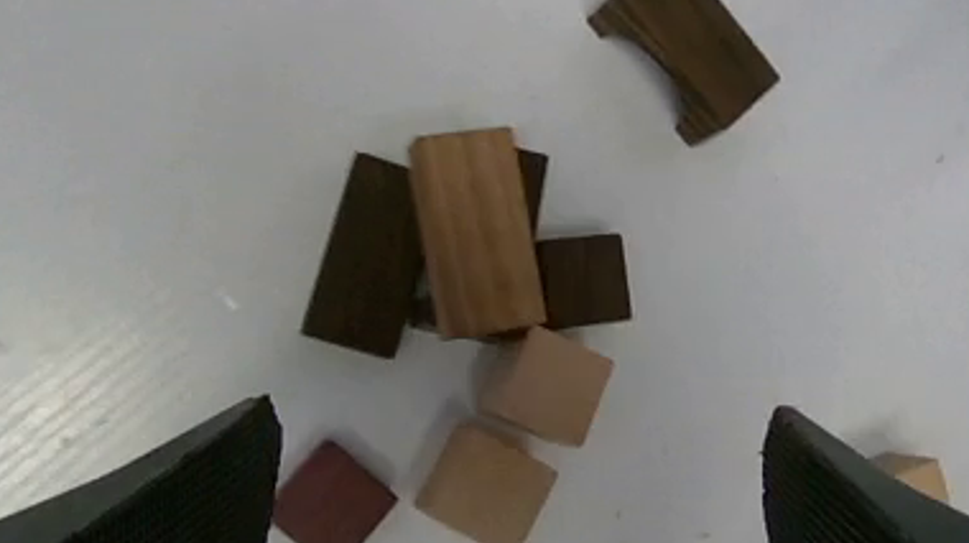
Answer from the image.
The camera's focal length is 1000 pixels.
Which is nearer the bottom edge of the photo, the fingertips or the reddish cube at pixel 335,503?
The reddish cube at pixel 335,503 is nearer the bottom of the photo than the fingertips.
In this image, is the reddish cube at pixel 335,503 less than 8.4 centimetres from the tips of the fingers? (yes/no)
no
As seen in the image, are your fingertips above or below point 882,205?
The fingertips appear below point 882,205 in the image.
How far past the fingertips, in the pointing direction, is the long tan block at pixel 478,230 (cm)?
Still 12 centimetres.
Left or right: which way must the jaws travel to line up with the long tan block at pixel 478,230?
Left, judging by the image.
